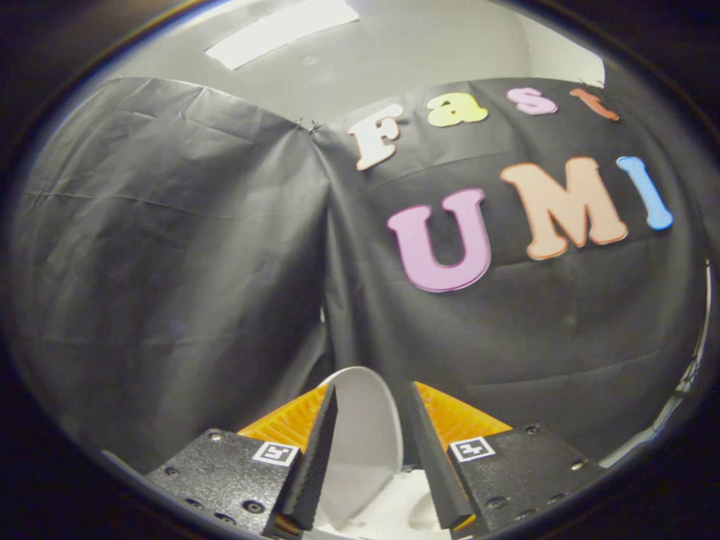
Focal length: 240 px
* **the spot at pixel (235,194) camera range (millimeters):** 643
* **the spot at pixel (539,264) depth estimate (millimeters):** 480
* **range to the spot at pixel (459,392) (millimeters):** 507
